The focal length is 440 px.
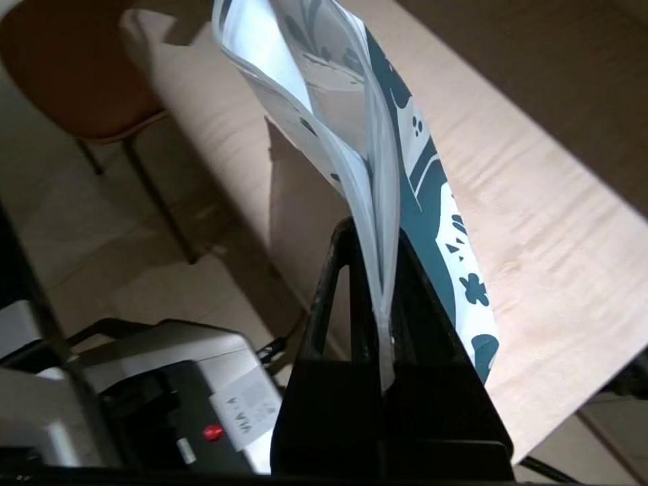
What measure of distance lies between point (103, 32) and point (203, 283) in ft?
1.960

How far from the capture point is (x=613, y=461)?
2.952 feet

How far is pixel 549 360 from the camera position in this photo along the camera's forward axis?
9.99 inches

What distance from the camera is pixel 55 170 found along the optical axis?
4.257ft

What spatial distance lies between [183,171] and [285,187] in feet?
3.438

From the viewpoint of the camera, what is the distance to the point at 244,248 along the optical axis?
3.825 feet

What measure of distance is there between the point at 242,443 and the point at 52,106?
2.167 feet

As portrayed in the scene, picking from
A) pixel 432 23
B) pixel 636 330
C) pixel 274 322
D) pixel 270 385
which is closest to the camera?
pixel 636 330

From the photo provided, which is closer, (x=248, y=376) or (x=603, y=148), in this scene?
(x=603, y=148)

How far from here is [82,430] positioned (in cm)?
42.2

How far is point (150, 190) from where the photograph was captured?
35.06 inches

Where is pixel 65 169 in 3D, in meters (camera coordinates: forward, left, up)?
(1.298, 0.766, 0.219)

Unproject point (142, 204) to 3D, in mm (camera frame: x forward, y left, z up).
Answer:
(1233, 510, 109)

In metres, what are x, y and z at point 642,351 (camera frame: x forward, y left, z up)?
(0.275, -0.207, -0.071)

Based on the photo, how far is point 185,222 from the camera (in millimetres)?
1202

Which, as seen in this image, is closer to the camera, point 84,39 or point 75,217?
point 84,39

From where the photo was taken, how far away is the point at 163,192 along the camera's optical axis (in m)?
1.246

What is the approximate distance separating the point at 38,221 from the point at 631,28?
1.382 meters

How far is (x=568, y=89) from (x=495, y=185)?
0.111m

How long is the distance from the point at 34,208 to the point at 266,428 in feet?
3.244

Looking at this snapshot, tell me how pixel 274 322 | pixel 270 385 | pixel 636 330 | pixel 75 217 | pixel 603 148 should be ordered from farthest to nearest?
pixel 75 217, pixel 274 322, pixel 270 385, pixel 603 148, pixel 636 330

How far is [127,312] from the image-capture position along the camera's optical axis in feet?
3.638

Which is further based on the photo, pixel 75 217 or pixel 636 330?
pixel 75 217
